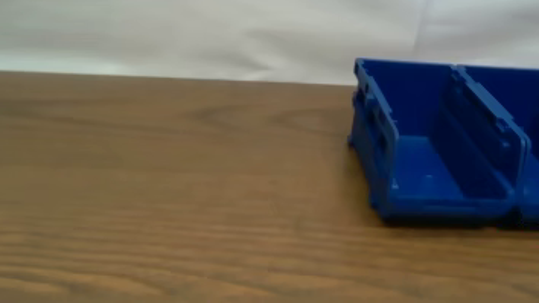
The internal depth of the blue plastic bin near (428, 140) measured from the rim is 7.9 cm.
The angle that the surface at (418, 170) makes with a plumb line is 88°.
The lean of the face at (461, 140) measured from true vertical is 4°.
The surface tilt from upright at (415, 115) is 4°.
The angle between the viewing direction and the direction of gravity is 58°.
